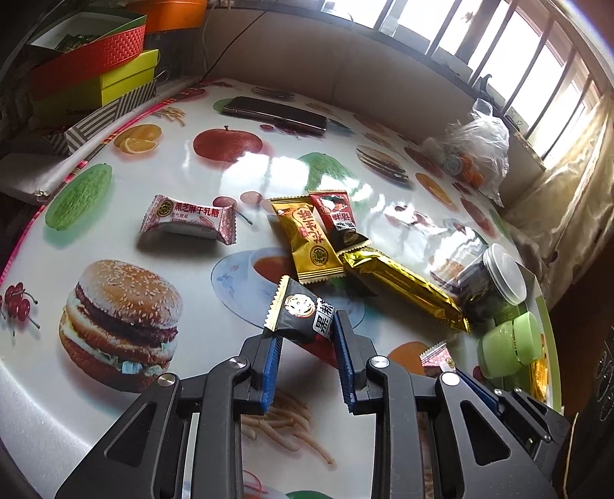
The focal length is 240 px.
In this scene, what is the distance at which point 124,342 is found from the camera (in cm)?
10.4

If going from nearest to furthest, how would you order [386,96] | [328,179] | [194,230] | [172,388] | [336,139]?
[172,388]
[194,230]
[328,179]
[336,139]
[386,96]

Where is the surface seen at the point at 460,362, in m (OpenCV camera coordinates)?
(0.141, 0.095, 0.165)

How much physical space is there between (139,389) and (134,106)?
16.46 inches

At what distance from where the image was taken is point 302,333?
0.337 ft

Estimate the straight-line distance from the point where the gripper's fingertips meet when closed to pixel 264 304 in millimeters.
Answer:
33

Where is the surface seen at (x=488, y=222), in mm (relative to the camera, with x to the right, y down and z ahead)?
(374, -74, 372)

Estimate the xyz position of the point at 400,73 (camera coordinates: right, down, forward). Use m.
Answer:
(0.220, -0.429, 0.392)

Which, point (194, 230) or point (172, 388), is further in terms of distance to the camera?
point (194, 230)

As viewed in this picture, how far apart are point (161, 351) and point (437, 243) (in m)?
0.29

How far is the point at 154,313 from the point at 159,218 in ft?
0.22

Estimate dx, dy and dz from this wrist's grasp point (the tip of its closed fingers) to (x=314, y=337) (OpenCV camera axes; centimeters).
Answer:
(0.5, 0.2, -2.4)

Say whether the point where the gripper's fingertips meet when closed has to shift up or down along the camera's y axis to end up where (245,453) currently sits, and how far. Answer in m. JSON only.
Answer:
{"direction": "down", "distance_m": 0.072}

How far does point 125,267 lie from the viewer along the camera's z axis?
129mm

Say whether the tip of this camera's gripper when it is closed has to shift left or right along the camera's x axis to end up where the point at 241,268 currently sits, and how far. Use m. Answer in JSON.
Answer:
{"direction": "left", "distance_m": 0.044}

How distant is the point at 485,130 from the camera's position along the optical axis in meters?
0.34

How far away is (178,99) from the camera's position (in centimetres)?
28.9

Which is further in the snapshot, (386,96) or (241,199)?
(386,96)

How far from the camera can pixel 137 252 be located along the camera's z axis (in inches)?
5.44

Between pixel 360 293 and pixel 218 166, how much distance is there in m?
0.18

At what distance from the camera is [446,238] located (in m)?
0.27

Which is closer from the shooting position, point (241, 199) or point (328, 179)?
point (241, 199)

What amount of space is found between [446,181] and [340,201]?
337mm

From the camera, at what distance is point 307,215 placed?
0.18 meters

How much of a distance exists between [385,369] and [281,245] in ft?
0.41

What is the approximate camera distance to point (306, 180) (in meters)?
0.24

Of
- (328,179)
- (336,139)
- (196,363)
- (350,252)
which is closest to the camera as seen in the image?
(196,363)
